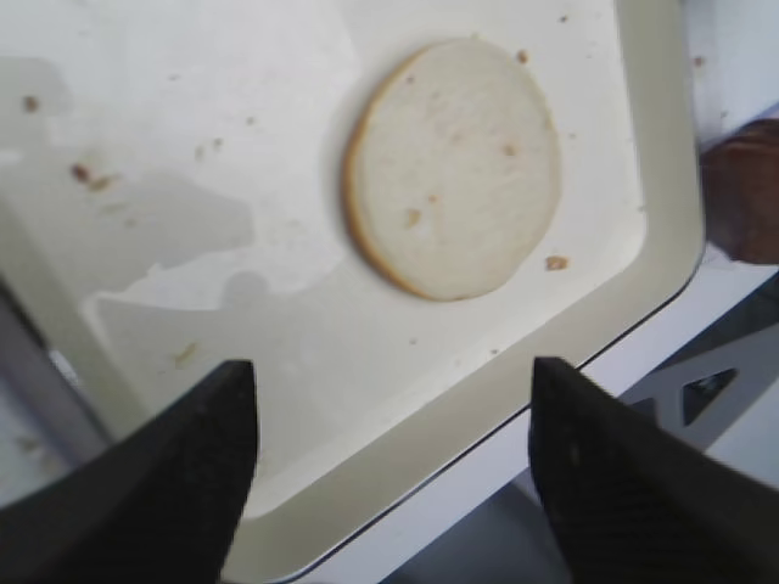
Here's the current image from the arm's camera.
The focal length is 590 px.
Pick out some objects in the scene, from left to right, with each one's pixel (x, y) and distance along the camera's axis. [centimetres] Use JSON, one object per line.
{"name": "brown object", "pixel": [31, 102], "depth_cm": 15.0}
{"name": "brown object", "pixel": [78, 172], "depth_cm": 15.9}
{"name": "white plastic tray", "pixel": [169, 213], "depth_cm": 17.4}
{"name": "round beige disc", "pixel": [452, 174], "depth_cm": 22.0}
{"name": "brown object", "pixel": [553, 263], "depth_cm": 26.1}
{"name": "brown object", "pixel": [740, 174], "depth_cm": 26.2}

